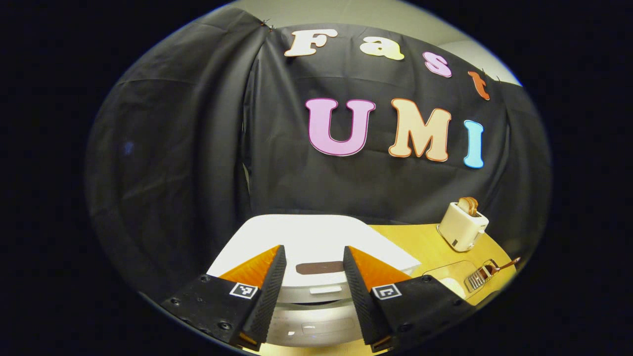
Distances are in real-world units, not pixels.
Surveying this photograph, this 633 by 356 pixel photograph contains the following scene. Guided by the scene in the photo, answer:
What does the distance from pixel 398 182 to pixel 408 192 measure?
0.08 meters

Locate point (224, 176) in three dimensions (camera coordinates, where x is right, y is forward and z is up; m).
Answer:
(-0.366, 0.556, 0.014)

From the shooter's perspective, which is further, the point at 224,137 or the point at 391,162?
the point at 391,162

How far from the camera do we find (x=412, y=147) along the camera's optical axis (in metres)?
0.58

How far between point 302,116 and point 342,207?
50.0 cm

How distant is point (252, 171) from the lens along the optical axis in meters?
0.66

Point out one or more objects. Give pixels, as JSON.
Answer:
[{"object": "clear-lidded container", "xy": [447, 277]}, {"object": "white rice cooker", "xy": [316, 237]}, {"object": "holder", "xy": [477, 280]}]

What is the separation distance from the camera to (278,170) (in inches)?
26.49

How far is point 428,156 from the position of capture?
1.886 ft

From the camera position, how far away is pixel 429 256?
1.218 ft

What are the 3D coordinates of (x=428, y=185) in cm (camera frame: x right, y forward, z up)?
(53.0, 61.2, -2.8)

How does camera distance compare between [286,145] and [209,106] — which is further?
[286,145]

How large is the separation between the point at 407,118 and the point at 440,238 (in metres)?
0.59

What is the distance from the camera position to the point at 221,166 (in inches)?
21.26

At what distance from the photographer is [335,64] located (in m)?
0.55

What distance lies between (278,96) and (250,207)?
61.4cm

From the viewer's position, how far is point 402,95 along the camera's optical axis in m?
0.52

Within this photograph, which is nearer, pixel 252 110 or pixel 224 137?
pixel 224 137
